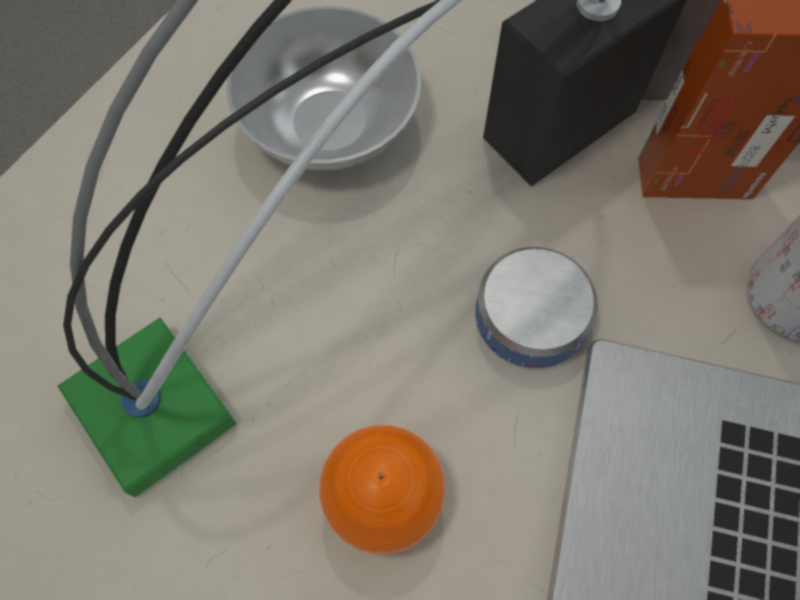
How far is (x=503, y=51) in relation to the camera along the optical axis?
21.11 inches

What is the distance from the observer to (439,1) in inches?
15.73

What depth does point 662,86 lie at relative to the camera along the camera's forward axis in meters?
0.64

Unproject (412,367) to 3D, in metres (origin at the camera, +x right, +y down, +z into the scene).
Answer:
(0.009, 0.049, 0.562)

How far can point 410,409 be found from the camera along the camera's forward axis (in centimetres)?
54.9

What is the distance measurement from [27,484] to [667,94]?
0.58m

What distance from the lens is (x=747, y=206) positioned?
2.016 feet

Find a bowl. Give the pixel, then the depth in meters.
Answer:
(324, 87), 0.656 meters

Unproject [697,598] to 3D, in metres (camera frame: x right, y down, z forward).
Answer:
(0.189, 0.189, 0.488)

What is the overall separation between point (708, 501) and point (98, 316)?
17.82 inches

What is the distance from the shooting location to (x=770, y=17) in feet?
1.49

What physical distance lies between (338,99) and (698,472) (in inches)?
15.90

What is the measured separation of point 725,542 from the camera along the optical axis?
0.50 meters

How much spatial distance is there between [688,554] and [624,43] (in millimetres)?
340

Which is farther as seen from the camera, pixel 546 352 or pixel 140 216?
pixel 546 352

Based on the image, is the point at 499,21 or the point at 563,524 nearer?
the point at 563,524

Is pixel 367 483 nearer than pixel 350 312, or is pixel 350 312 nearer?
pixel 367 483

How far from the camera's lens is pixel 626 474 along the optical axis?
0.52 meters
